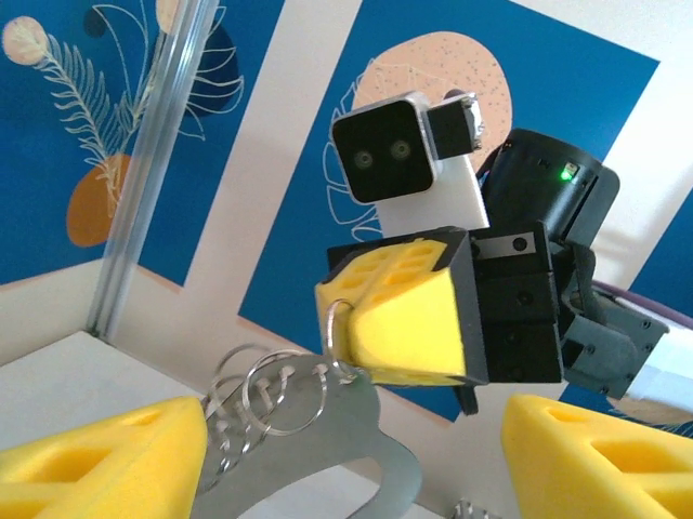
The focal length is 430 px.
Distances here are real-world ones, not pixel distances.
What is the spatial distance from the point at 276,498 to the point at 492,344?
52.7 cm

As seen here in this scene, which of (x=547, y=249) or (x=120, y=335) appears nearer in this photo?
(x=547, y=249)

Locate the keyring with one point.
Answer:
(286, 433)

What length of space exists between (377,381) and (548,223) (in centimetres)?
16.0

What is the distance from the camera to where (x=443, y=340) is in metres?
0.129

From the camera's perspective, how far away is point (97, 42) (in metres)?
0.534

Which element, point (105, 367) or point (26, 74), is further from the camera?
point (105, 367)

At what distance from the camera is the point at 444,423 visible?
72.0 cm

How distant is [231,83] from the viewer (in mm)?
679

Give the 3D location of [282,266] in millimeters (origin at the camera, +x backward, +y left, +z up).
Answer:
(-721, 110, -13)

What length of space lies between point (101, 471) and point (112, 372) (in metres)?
0.719

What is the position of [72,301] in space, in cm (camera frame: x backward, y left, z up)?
(-71.3, 46.5, -7.2)

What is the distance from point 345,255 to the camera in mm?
206

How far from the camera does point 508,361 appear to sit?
175 mm

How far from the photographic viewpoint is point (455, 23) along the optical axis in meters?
0.607

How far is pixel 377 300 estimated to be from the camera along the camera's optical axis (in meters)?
0.130

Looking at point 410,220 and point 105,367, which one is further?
point 105,367

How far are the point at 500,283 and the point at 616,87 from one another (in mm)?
569
